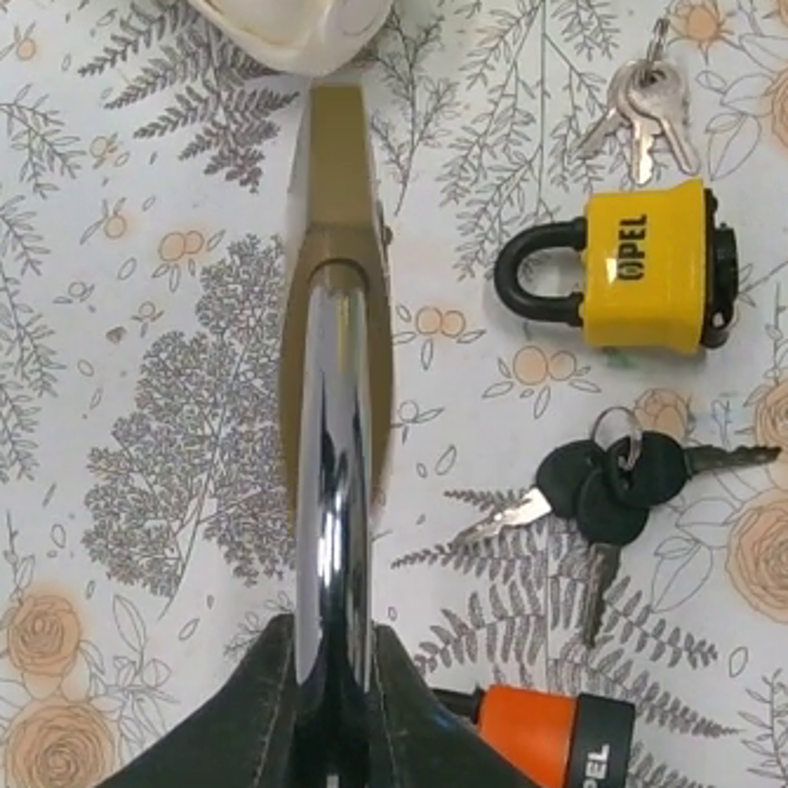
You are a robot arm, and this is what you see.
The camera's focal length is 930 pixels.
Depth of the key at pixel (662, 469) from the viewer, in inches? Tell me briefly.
The distance from the camera to the key at pixel (662, 469) is 10.6 in.

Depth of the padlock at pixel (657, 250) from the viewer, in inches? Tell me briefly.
The distance from the camera to the padlock at pixel (657, 250) is 10.5 in.

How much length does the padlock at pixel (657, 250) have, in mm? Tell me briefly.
At full length, the padlock at pixel (657, 250) measures close to 69 mm.

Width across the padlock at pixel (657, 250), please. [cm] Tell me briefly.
The padlock at pixel (657, 250) is approximately 4.6 cm in width.

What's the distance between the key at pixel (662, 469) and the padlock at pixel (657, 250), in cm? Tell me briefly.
The key at pixel (662, 469) and the padlock at pixel (657, 250) are 6.3 cm apart.

